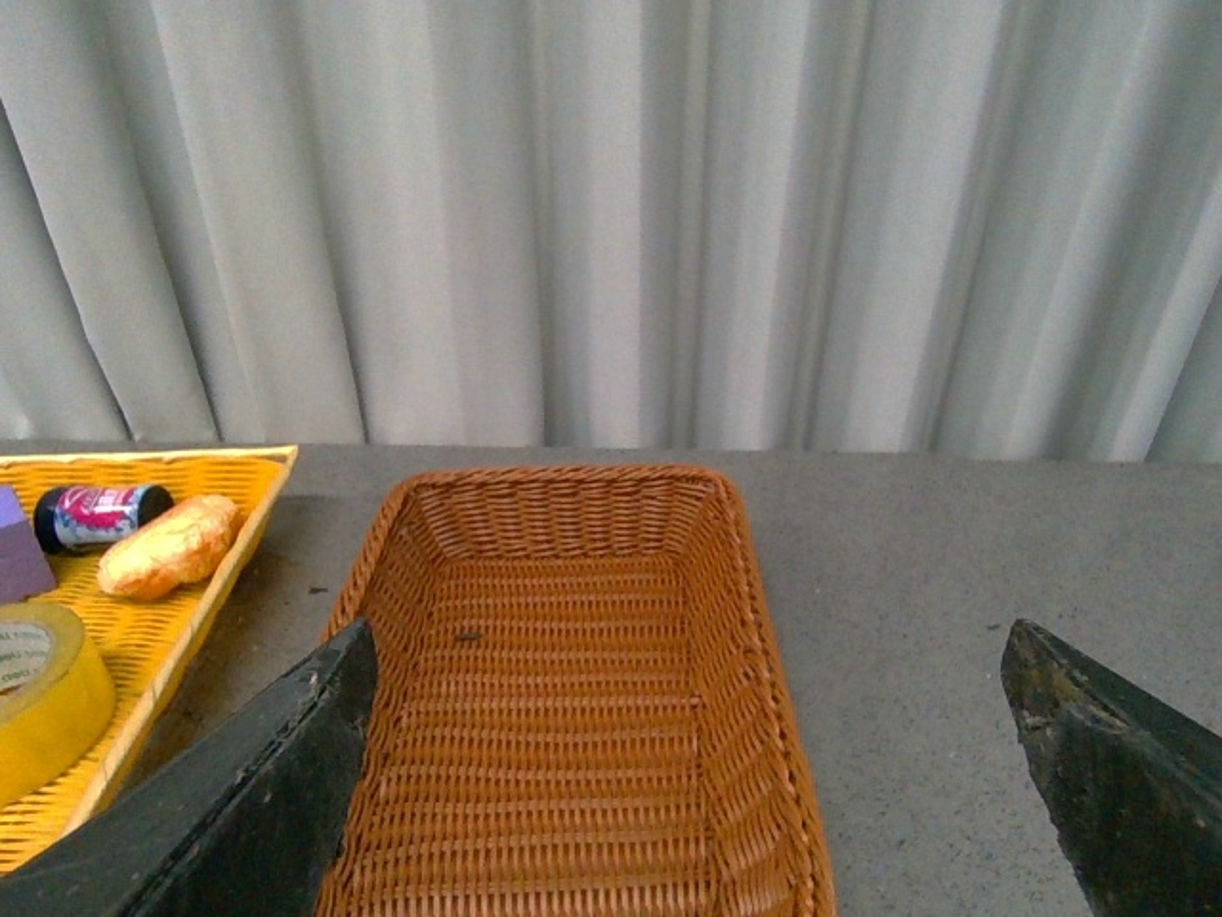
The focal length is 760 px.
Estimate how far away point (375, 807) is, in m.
0.375
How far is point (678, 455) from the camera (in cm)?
71.8
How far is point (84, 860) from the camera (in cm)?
6.0
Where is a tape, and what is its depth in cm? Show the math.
Pixel: (58, 688)
Edges: (57, 606), (57, 776)
Apparent size = 776 - 606 = 170 px
Physical size ≈ 9.5 cm
Distance from the camera = focal length × physical size / apparent size = 760 × 9.5 / 170 = 42.5 cm
